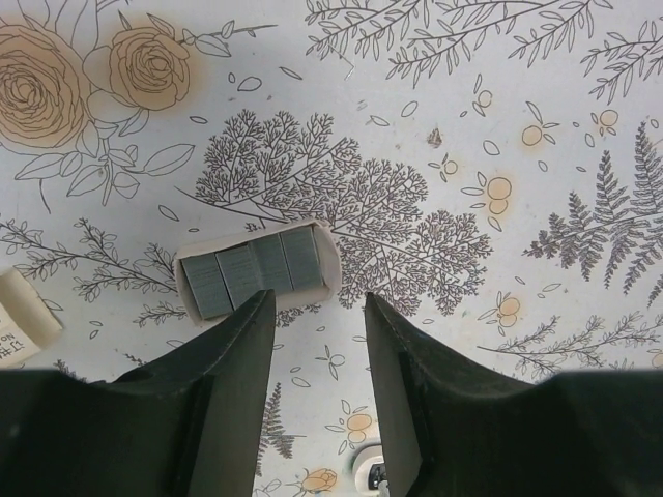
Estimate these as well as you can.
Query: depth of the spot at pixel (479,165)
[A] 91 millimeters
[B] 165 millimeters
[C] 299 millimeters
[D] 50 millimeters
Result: B
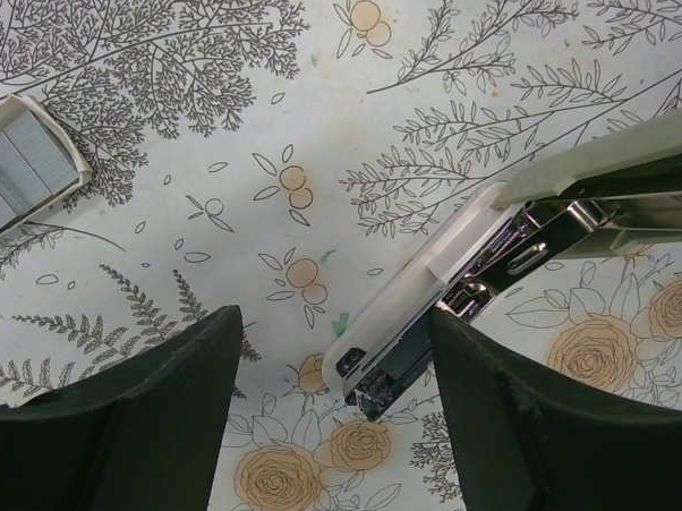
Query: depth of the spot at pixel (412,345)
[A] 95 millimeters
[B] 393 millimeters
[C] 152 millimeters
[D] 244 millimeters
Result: C
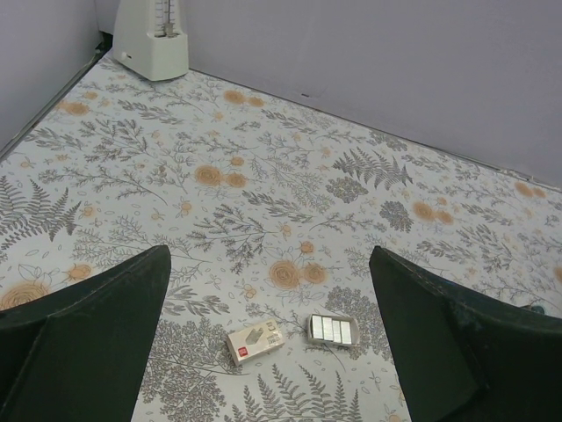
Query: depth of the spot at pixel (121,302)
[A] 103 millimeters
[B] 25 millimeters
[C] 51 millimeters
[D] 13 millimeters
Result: A
